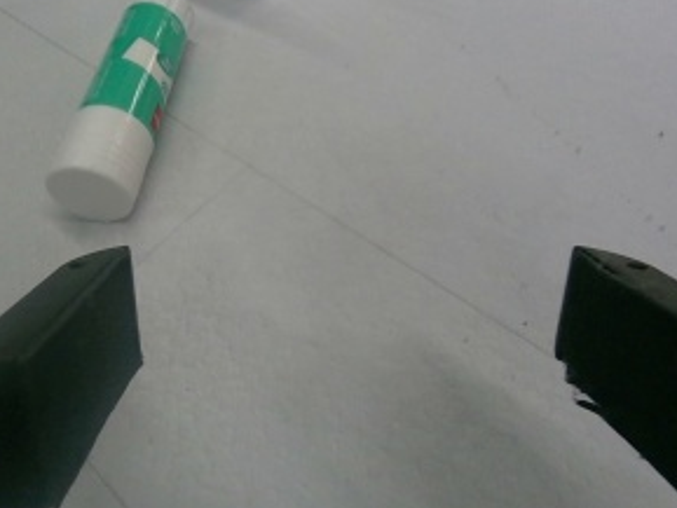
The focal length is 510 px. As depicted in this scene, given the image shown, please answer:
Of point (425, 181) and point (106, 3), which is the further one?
point (106, 3)

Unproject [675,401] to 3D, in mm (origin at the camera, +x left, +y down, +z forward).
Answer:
(-46, 20, 73)

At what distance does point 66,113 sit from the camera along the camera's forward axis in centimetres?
18.7

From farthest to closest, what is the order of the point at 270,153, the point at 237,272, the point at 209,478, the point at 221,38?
1. the point at 221,38
2. the point at 270,153
3. the point at 237,272
4. the point at 209,478

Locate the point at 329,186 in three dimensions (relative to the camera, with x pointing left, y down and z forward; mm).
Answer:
(3, -22, 166)

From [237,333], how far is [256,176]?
0.06m

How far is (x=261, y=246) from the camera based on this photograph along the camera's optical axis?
0.15 m

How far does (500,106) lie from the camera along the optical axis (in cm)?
18.4

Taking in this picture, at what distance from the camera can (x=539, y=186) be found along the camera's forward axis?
0.541 ft

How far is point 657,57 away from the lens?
0.20 metres

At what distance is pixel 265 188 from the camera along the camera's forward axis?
0.542 feet

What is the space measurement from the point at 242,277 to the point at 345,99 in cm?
8.1

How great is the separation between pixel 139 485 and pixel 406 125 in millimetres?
138

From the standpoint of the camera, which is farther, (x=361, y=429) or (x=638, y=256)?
(x=638, y=256)

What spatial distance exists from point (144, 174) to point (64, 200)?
0.080 ft

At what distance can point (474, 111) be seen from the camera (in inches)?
7.22

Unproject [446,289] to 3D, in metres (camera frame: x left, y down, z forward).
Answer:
(-0.030, 0.010, 0.146)

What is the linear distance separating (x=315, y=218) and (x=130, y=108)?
0.07m

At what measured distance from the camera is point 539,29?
0.682ft

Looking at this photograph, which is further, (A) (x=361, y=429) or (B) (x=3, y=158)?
(B) (x=3, y=158)

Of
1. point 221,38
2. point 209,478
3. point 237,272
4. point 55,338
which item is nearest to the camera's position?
point 55,338

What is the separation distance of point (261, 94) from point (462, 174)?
0.08m

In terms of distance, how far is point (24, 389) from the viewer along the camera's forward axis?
0.06m
